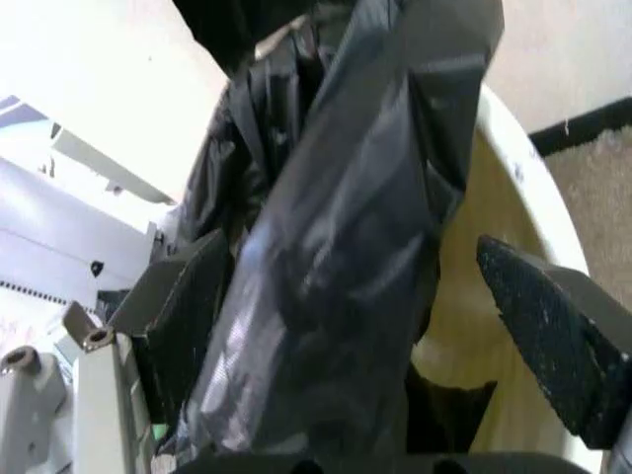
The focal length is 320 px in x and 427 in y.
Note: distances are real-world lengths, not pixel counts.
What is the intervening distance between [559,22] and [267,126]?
0.416 metres

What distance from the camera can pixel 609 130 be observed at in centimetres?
51.3

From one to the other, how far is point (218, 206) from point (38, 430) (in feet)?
0.491

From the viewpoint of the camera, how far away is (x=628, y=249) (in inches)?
18.45

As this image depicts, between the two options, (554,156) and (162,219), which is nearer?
(554,156)

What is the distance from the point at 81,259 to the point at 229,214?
1.323 m

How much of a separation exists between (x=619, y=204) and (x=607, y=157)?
6.5 centimetres

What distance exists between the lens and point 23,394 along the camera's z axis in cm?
19.0

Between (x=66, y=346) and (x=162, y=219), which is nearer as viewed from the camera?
(x=66, y=346)

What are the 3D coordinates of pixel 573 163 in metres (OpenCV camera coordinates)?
(0.444, -0.096, 0.540)

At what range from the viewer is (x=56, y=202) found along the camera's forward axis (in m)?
1.196

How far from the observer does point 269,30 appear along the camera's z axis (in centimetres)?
43.0

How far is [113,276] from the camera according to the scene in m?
1.325

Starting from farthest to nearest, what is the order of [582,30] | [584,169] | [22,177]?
1. [22,177]
2. [584,169]
3. [582,30]

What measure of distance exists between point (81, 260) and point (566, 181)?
1526 mm

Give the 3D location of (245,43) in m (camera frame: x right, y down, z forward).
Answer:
(-0.085, -0.185, 0.406)

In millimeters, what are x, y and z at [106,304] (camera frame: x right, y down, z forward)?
(-795, 190, 1227)

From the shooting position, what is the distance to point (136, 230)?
1.376 metres

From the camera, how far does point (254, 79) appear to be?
19.9 cm

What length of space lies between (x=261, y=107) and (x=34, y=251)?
135.8 cm

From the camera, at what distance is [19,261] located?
3.661 ft

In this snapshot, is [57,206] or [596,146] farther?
[57,206]

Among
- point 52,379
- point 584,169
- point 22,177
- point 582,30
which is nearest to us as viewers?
point 52,379
